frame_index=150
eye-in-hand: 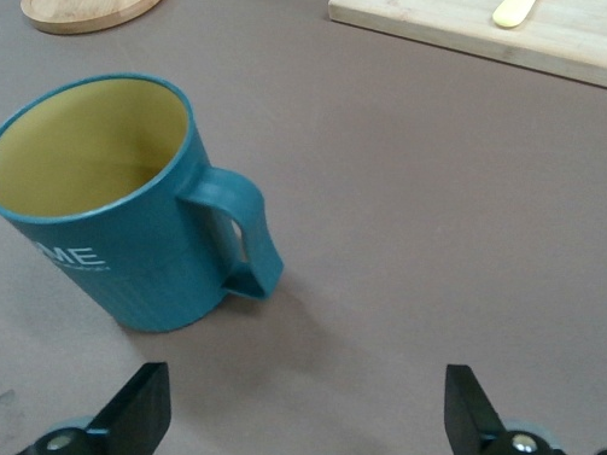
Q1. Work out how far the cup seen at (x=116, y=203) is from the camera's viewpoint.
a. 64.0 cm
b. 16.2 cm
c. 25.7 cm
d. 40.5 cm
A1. b.

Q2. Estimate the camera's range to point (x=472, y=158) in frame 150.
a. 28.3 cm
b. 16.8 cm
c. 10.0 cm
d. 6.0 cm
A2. a.

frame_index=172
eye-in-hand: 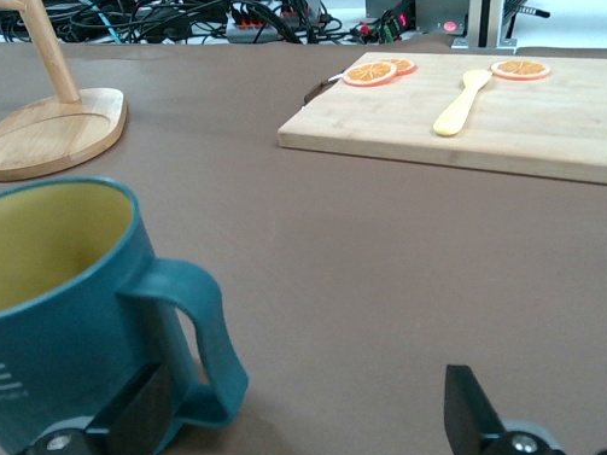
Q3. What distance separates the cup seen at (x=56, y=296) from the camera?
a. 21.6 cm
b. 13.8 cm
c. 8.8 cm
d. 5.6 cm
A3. b.

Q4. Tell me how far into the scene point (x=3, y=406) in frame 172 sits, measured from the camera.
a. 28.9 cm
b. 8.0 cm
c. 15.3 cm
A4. c.

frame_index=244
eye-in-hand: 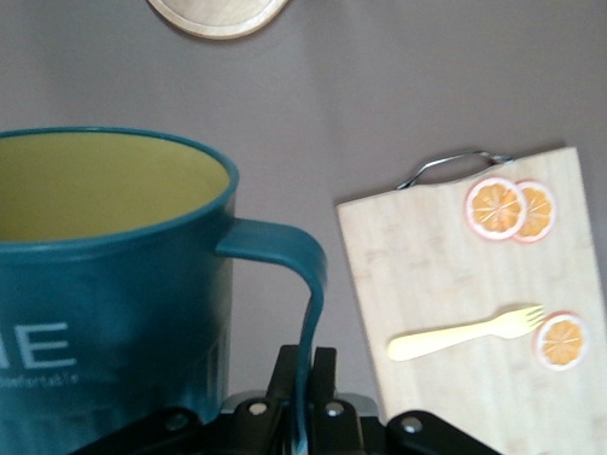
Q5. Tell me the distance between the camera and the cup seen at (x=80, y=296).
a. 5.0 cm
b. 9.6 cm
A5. b.

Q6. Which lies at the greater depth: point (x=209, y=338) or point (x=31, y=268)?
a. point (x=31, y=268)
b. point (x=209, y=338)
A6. b.

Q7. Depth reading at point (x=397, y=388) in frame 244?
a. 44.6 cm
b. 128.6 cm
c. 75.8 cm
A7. a.

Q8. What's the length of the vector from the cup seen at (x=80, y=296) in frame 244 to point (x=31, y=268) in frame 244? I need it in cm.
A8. 1.0 cm

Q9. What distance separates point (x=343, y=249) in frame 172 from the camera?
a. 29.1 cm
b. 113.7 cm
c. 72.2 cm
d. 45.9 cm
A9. a.

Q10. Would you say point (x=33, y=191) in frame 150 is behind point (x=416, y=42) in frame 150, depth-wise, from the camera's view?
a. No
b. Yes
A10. a.

